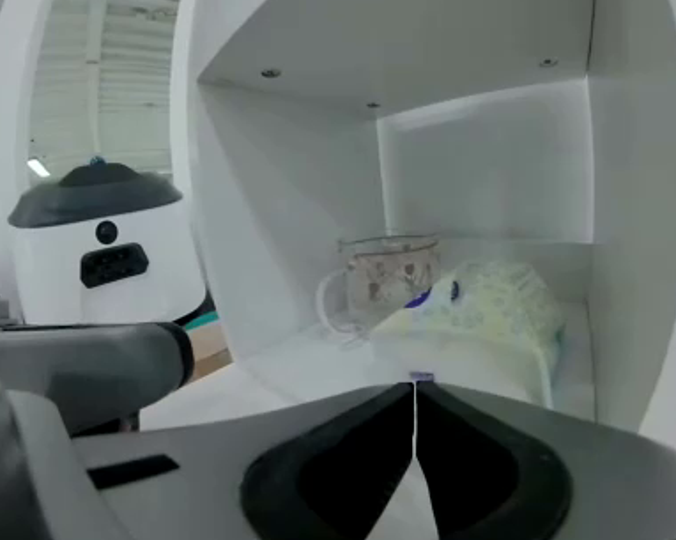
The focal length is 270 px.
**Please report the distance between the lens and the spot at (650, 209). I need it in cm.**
4.7 centimeters

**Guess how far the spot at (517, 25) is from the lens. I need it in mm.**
101 millimeters

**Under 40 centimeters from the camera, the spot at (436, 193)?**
Yes

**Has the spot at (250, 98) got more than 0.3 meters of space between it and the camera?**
No

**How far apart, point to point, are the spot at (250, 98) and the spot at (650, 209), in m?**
0.274 meters

